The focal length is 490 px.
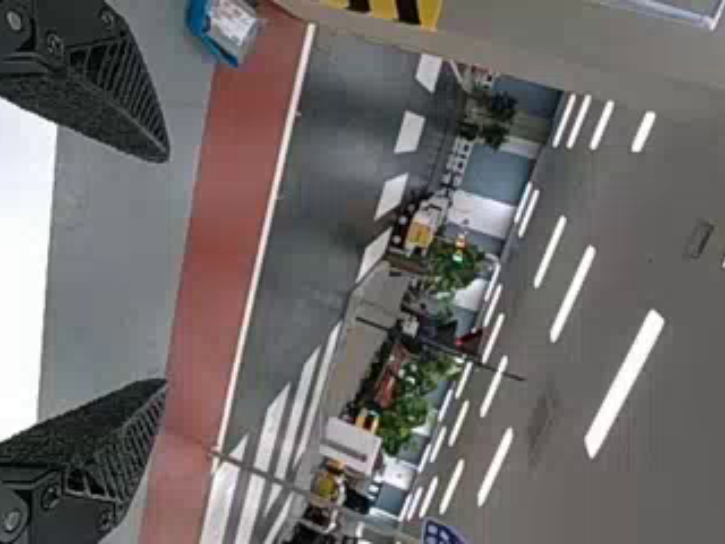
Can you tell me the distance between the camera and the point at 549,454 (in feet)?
16.361

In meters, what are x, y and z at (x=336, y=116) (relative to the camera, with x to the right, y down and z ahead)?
(-0.197, -1.165, 3.669)

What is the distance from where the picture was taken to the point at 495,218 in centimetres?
1516.7

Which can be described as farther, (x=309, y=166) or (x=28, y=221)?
(x=309, y=166)

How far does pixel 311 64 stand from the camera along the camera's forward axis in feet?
9.457

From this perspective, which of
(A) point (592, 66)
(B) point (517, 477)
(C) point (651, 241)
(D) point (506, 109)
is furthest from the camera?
(D) point (506, 109)

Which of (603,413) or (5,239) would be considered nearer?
(5,239)

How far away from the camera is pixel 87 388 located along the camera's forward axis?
182.7 centimetres

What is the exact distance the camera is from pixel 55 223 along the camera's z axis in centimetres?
141.4

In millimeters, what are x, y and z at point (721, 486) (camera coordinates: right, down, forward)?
(1760, 1051, 2410)

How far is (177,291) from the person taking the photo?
2.244m

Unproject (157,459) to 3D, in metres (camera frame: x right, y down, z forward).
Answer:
(-1.110, 1.012, 2.630)

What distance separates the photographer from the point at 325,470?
27.671 ft

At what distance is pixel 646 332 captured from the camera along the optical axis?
372.9cm

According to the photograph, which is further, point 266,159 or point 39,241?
point 266,159

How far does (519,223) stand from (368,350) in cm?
621.0

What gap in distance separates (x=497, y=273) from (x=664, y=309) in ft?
33.881

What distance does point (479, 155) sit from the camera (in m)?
14.816

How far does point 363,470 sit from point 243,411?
4.087 m

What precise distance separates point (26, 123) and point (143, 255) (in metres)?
1.681

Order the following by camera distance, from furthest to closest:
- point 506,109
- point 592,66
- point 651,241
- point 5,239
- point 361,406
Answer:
point 506,109
point 361,406
point 651,241
point 592,66
point 5,239

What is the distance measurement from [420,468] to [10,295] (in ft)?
46.996

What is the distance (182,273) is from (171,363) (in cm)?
50.1
